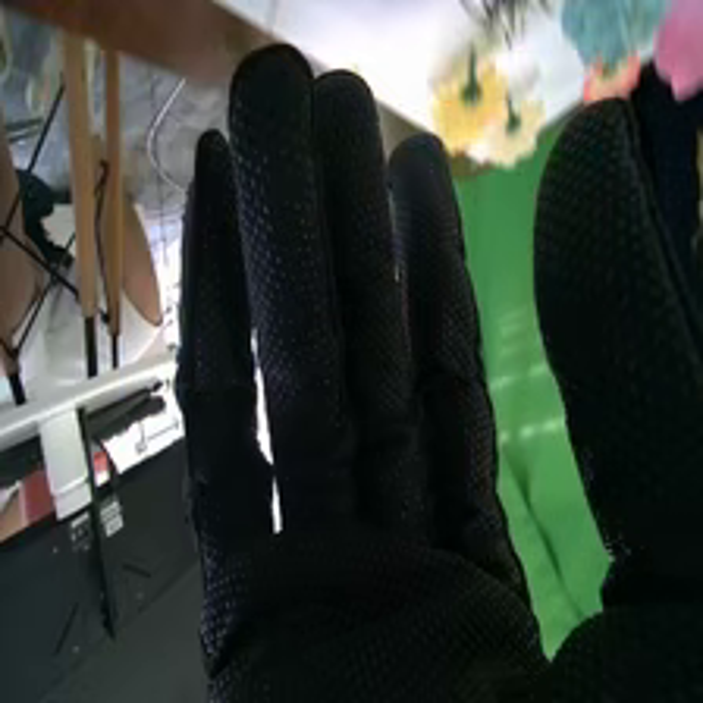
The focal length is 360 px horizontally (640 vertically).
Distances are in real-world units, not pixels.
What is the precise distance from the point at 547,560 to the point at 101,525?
1377 mm

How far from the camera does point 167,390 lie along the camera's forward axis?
81.0 cm

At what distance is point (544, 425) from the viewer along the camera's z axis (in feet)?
4.217

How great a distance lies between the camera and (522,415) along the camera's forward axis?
1.312 meters

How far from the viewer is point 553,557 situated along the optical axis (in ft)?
4.260

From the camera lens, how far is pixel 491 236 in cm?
129.8

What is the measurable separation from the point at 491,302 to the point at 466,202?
0.766 feet

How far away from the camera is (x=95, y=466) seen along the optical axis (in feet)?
2.319

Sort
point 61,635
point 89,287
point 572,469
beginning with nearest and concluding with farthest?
point 61,635 → point 89,287 → point 572,469

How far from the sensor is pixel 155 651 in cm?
68.0

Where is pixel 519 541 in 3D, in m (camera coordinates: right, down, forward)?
(0.626, 0.412, 1.343)

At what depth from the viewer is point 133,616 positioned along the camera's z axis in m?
0.671

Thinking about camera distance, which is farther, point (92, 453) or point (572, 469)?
point (572, 469)

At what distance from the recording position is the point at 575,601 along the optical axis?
4.182ft

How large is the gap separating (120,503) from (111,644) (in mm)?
143

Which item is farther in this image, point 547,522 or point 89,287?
point 547,522

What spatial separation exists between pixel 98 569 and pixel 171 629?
14.6 cm

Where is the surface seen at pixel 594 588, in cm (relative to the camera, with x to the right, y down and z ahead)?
(85.2, 47.9, 124.9)

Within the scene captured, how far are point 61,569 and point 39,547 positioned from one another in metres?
0.040

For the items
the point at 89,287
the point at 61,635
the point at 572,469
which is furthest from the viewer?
the point at 572,469

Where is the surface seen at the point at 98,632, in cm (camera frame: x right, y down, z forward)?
(-47.0, 29.3, 64.5)

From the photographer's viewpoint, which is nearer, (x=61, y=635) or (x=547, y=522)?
(x=61, y=635)

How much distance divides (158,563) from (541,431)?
122.7 cm
